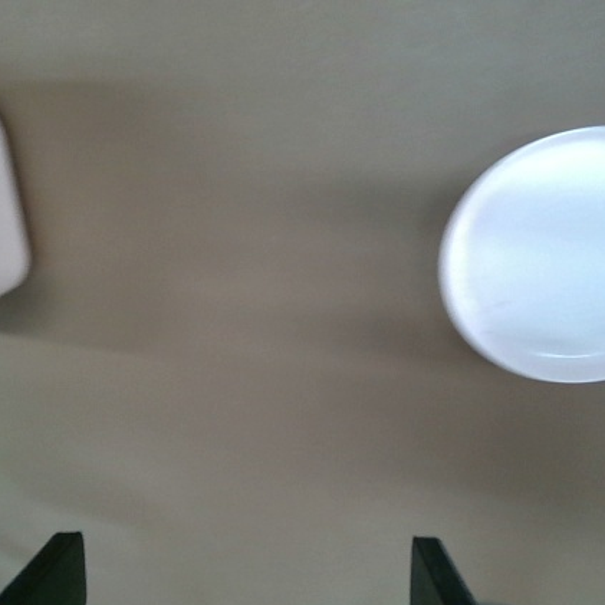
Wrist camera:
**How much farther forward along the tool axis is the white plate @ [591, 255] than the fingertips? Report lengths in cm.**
24.7cm

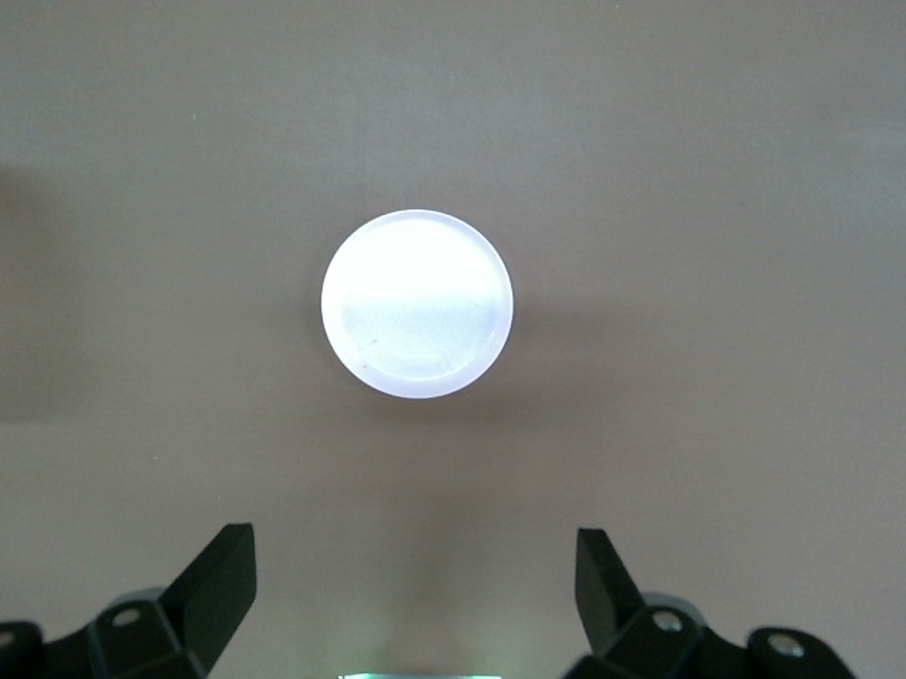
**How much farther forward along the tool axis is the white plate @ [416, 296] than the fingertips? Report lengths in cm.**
38.7cm

